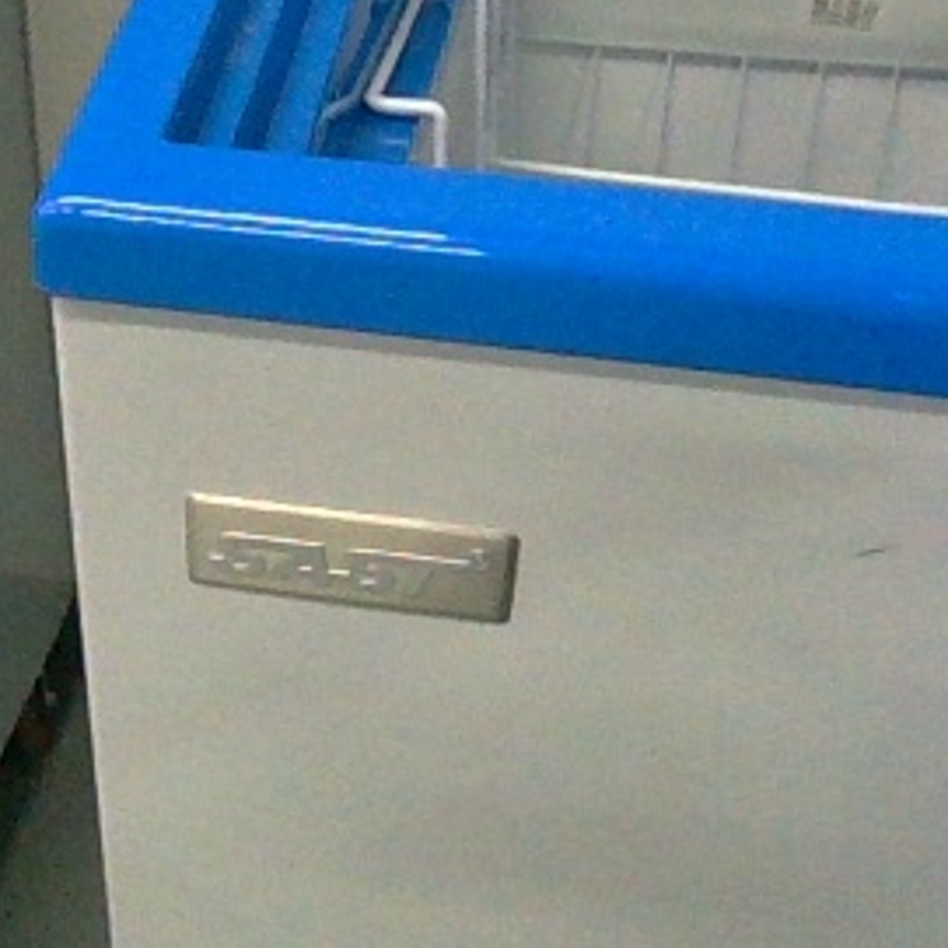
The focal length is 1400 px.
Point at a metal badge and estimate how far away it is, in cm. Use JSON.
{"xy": [411, 564], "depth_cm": 30.5}
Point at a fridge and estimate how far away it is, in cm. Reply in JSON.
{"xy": [729, 264], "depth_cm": 25.4}
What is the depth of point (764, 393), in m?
0.268
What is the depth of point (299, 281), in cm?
27.2
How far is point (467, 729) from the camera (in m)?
0.326
